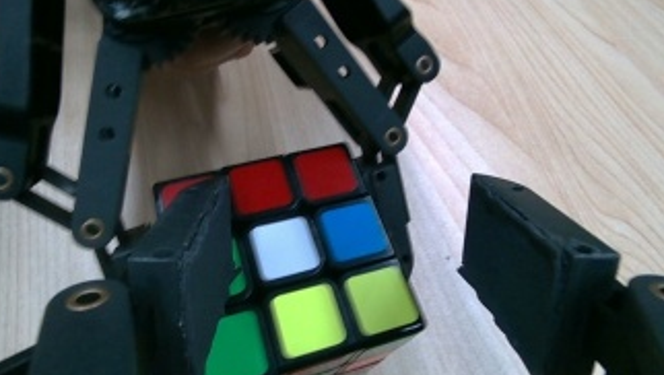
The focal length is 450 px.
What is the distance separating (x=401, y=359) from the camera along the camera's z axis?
0.159m

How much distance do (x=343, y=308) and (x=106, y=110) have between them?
0.235ft

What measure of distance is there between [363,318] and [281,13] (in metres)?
0.078

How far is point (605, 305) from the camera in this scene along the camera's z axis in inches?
2.68

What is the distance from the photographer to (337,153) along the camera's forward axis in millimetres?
126

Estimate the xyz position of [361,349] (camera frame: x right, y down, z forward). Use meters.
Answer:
(0.007, 0.037, 0.105)

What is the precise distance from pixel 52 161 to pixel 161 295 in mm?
148

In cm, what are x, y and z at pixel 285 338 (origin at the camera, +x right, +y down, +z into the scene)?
(-1.1, 3.5, 10.3)

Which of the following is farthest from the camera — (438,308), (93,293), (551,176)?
(551,176)

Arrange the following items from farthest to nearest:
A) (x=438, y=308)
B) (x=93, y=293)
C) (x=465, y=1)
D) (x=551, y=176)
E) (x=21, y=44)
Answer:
1. (x=465, y=1)
2. (x=551, y=176)
3. (x=438, y=308)
4. (x=21, y=44)
5. (x=93, y=293)

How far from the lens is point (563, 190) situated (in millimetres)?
207

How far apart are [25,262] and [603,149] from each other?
255mm

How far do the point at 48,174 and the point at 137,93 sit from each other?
30 mm

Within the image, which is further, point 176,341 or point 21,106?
point 21,106

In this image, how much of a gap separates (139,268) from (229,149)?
0.444 ft

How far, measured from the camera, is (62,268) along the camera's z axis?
0.155m

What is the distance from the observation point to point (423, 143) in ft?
0.685

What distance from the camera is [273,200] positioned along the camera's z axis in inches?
4.45

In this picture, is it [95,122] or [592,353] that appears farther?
[95,122]

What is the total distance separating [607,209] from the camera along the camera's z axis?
205 millimetres

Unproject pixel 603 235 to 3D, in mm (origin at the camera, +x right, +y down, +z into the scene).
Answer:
(116, 21, 198)

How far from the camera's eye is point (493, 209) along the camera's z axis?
0.284 ft

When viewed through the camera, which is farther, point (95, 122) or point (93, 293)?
point (95, 122)
